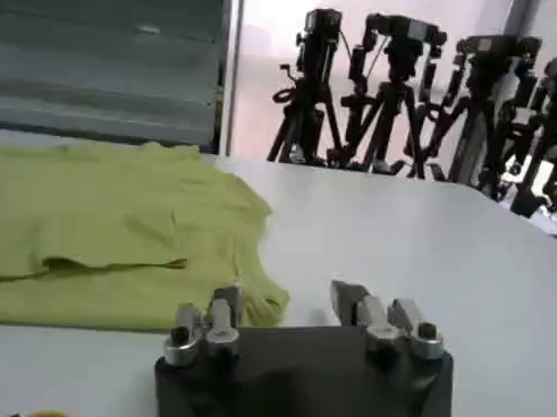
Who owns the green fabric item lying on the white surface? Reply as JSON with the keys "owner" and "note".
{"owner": null, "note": "The photo can't show who owns it."}
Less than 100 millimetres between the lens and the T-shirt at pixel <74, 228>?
Nope
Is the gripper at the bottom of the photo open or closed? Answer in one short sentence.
The gripper is open, with a gap between its two fingers.
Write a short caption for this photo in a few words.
Robot gripper facing fabric on a table
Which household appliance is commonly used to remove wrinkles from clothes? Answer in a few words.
A clothes iron
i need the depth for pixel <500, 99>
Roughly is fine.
~1149 millimetres
